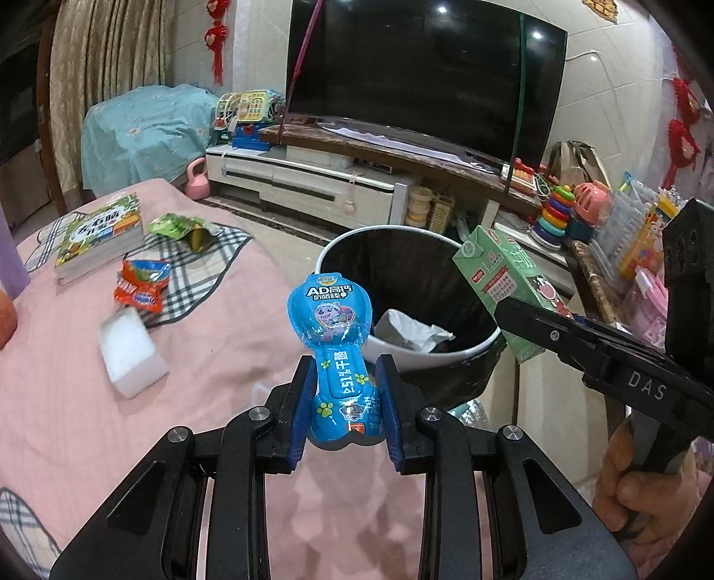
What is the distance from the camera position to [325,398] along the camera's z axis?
10.1 centimetres

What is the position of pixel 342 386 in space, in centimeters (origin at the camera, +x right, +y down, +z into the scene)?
(-0.1, 3.6, 10.4)

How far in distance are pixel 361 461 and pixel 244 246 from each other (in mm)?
266

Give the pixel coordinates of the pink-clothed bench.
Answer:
[67,402]

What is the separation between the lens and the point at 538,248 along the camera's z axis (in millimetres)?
795

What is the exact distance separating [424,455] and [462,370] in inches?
6.00

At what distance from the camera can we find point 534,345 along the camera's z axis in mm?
120

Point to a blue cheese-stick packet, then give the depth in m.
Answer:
(333, 357), 0.116 m

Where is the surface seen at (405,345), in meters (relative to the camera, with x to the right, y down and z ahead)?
(0.068, 0.056, 0.292)

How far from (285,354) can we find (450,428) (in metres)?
0.166

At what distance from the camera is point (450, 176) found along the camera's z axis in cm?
86.8

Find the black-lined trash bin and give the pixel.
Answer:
[446, 353]

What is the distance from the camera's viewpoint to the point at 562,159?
74.8 cm

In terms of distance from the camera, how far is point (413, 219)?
1065 mm

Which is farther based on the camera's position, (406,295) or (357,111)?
(357,111)

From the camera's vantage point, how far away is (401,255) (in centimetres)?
35.5

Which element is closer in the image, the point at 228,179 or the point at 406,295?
the point at 406,295

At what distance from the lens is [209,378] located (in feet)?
0.636

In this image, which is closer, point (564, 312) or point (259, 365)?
point (564, 312)

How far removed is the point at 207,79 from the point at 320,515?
2.200 m
